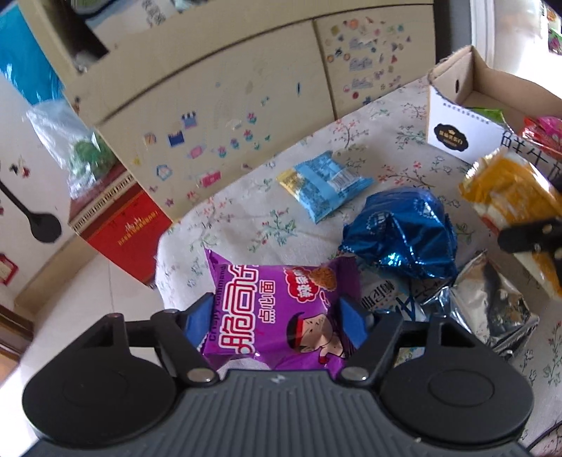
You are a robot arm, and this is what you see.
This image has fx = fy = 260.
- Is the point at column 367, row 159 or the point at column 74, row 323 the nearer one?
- The point at column 367, row 159 is nearer.
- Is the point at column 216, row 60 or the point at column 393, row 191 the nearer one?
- The point at column 393, row 191 is nearer.
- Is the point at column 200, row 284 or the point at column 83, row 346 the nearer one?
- The point at column 83, row 346 is nearer.
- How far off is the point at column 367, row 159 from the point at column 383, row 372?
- It's about 255mm.
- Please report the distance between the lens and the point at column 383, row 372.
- 61mm.
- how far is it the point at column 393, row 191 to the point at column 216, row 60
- 214mm or so.
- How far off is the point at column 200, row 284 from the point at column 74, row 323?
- ~770mm
